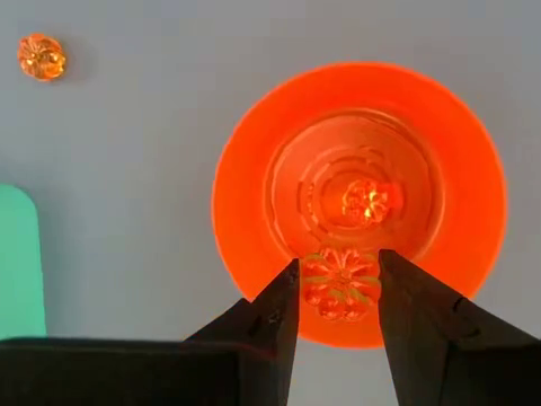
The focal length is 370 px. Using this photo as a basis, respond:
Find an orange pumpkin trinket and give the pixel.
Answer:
(340, 282)

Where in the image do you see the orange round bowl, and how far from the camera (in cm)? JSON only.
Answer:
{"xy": [265, 147], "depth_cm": 16.6}

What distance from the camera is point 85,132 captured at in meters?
0.21

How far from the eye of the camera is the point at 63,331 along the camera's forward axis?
0.24m

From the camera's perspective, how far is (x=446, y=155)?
0.16 metres

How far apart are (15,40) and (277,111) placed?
16.4cm

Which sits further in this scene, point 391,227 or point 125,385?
point 391,227

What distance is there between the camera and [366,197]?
18.0cm

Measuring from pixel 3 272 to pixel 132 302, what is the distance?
6.7cm

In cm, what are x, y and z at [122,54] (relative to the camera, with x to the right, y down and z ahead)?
(-7.9, -8.0, 20.0)

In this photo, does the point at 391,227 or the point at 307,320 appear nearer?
the point at 307,320

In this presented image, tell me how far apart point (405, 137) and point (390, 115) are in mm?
14

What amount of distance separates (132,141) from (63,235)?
0.07 m

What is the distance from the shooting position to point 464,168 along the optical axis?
15.1 cm

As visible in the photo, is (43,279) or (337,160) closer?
(337,160)

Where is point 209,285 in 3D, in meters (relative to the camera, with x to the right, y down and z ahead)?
(-0.035, 0.048, 0.214)

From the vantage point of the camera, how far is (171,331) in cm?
22.3

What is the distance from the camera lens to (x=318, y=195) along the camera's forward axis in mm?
186

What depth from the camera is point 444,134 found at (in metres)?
0.15
